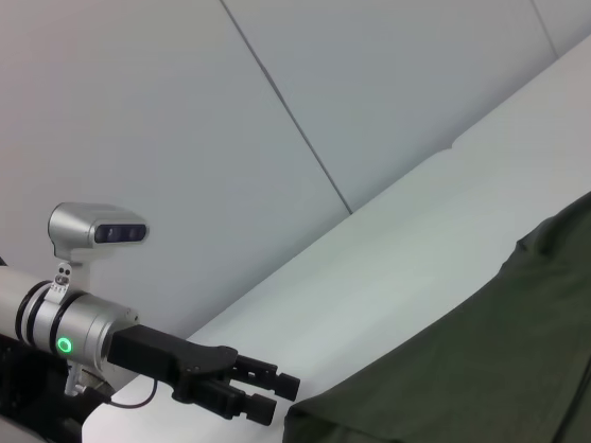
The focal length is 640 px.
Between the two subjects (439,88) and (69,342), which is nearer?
(69,342)

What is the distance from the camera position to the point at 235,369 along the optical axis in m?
0.531

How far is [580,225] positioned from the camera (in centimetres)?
53.3

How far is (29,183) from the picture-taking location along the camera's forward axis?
0.763 m

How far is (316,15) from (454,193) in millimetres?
293

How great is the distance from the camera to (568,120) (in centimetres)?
73.5

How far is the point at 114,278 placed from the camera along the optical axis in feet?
2.673

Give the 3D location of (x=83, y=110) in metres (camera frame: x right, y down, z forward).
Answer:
(-0.250, -0.131, 0.766)

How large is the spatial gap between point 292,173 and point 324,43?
172 mm

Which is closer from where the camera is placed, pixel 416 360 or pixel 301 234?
pixel 416 360

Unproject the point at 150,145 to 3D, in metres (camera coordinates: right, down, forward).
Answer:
(-0.179, -0.094, 0.798)

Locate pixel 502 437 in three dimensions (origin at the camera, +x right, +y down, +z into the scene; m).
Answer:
(0.126, 0.132, 0.392)

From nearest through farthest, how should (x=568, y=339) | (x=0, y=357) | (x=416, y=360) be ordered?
(x=568, y=339)
(x=416, y=360)
(x=0, y=357)

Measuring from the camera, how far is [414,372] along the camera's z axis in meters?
0.490

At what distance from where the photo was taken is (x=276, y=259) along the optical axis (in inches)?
34.45

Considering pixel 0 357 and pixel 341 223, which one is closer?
pixel 341 223

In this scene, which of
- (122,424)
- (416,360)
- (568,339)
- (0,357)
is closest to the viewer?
(568,339)

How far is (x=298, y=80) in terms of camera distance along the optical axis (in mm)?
841

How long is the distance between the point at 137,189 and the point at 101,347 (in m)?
0.341

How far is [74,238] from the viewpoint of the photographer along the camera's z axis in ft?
1.618

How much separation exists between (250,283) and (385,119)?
0.958ft

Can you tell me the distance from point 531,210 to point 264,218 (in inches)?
14.32

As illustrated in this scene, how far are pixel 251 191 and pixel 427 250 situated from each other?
0.277 m
